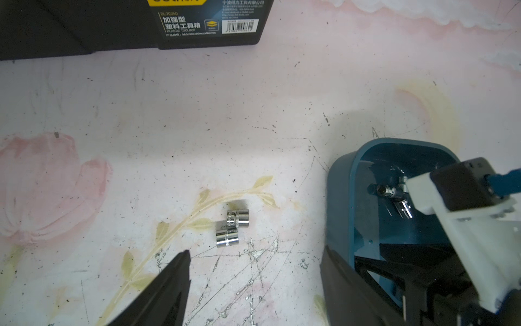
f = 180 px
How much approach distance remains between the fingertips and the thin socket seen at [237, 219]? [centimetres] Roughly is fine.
Close to 10 centimetres.
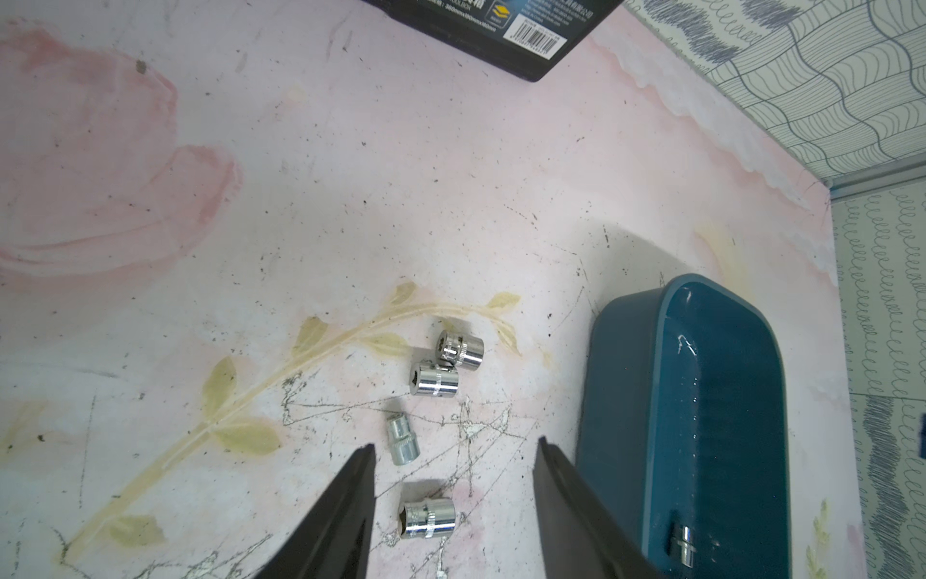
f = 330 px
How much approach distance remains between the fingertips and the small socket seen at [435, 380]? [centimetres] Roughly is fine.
Close to 8 centimetres.
